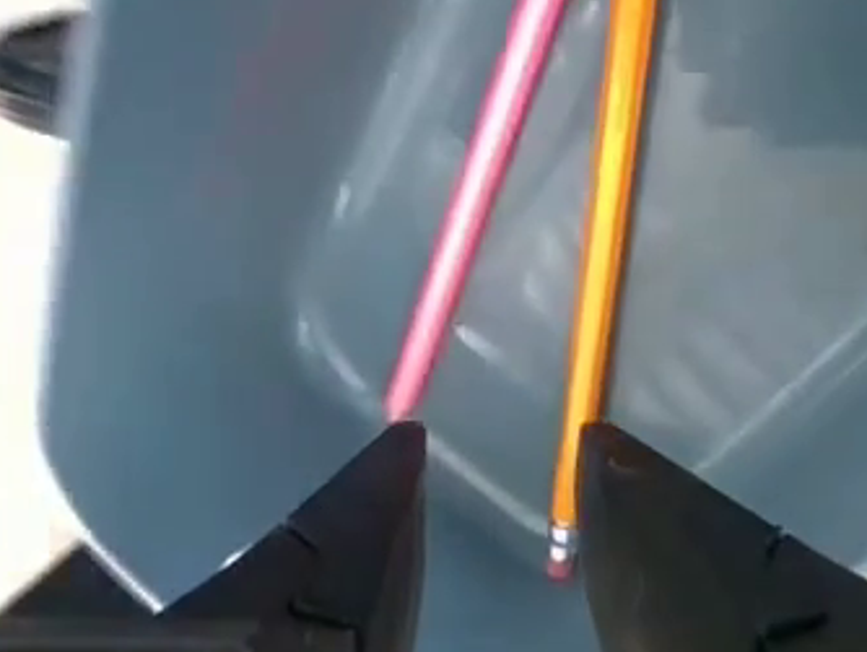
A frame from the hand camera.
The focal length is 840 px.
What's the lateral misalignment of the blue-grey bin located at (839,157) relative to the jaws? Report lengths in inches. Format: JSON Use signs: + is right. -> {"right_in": 2.5}
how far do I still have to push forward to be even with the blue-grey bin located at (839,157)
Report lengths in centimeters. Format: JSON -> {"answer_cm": 5.6}
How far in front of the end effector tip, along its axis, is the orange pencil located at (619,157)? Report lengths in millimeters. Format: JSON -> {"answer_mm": 69}
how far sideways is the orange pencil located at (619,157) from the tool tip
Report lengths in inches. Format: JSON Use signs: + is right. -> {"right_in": 1.0}
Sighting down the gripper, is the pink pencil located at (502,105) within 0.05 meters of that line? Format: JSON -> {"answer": true}
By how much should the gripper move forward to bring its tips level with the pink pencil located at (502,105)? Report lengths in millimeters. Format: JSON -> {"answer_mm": 81}
